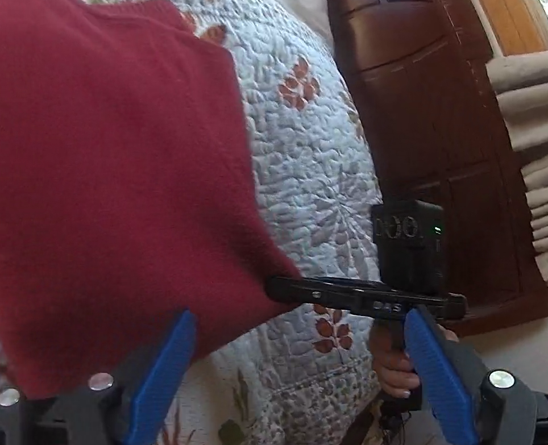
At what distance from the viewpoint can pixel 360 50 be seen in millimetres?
919

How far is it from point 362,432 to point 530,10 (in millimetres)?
1472

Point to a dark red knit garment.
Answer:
[101, 171]

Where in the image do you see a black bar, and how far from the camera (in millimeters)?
(357, 294), 261 millimeters

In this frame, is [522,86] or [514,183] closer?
[522,86]

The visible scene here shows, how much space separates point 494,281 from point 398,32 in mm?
776

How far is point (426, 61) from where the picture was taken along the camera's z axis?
84.0cm

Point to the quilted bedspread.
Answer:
(312, 171)

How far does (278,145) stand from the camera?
43.4cm

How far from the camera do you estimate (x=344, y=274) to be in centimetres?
47.9

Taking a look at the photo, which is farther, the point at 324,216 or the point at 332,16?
the point at 332,16

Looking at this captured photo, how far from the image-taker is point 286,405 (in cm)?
42.9

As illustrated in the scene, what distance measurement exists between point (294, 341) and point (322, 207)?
0.605ft

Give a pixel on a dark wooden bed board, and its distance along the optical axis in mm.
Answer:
[414, 57], 852 mm

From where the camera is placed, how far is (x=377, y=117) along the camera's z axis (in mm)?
935

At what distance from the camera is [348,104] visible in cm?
56.6

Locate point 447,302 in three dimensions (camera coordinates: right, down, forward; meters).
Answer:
(0.154, 0.072, 0.279)

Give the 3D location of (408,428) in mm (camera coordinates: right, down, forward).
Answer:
(511, 817, 1124)

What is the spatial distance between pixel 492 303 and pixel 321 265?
28.09 inches

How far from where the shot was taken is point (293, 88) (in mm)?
437
